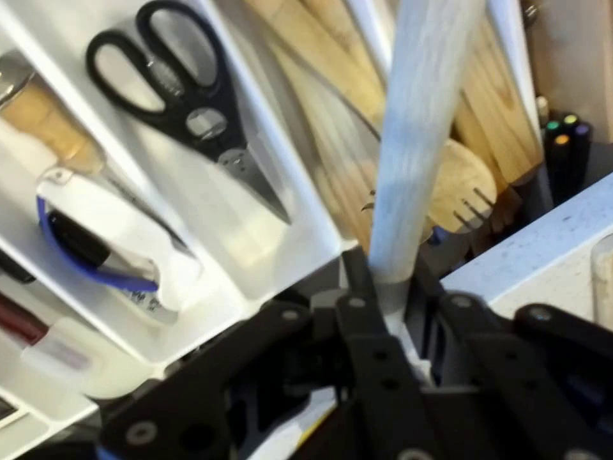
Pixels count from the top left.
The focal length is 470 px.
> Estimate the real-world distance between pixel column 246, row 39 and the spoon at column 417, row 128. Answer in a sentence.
The spoon at column 417, row 128 lies at a distance from pixel column 246, row 39 of about 230 millimetres.
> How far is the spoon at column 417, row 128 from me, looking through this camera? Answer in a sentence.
The range from the camera to the spoon at column 417, row 128 is 111 millimetres.
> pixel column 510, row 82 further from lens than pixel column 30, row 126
Yes.
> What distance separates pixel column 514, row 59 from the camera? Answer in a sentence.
The camera sees pixel column 514, row 59 at a depth of 352 millimetres.
